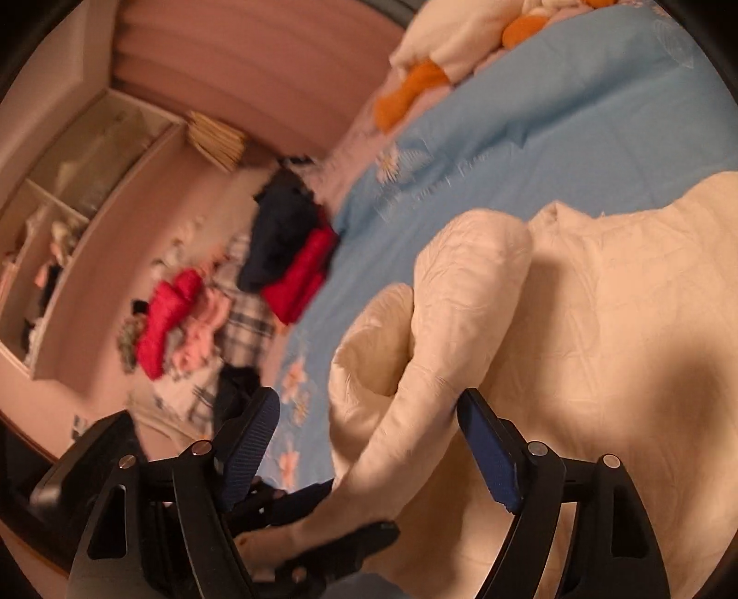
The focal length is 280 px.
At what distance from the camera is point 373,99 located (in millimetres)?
908

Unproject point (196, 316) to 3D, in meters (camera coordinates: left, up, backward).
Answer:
(0.571, 0.005, -0.824)

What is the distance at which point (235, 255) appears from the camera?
3.400 feet

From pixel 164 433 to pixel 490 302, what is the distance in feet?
4.678

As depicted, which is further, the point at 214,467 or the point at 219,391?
the point at 219,391

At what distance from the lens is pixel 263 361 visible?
84.9 centimetres

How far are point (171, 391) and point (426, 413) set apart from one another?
1005 mm

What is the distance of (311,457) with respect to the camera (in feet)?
1.251

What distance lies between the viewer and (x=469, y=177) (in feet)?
1.134

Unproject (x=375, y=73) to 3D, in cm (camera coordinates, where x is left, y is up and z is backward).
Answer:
(-3.0, 103.7, -88.0)

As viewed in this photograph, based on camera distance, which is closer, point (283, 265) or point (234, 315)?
point (283, 265)

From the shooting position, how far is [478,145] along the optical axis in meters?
0.315

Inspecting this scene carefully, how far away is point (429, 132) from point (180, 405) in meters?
1.013

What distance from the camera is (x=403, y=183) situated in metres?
0.440

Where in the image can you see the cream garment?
[576, 323]

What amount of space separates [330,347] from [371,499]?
1.335 feet

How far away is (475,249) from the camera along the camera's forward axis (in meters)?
0.122
